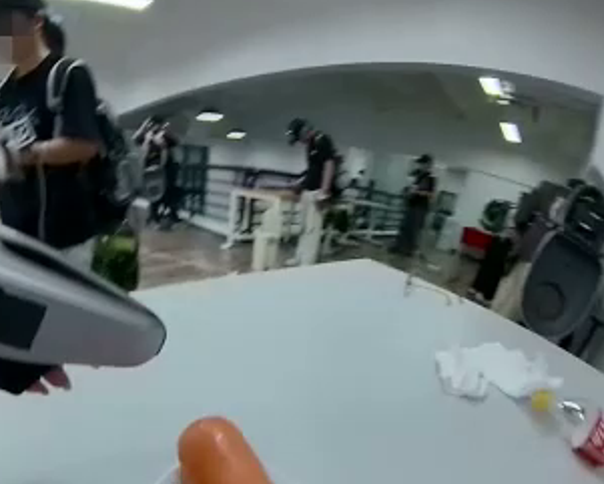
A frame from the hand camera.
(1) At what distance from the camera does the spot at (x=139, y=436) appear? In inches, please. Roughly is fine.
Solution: 7 inches
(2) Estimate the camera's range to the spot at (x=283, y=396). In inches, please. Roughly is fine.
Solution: 10 inches
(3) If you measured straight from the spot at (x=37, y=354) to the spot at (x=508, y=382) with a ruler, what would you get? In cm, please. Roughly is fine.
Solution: 48 centimetres
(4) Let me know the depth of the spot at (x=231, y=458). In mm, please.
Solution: 131 millimetres
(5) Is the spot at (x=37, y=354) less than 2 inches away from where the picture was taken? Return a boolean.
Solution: false
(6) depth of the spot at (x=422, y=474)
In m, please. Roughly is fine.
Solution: 0.19 metres
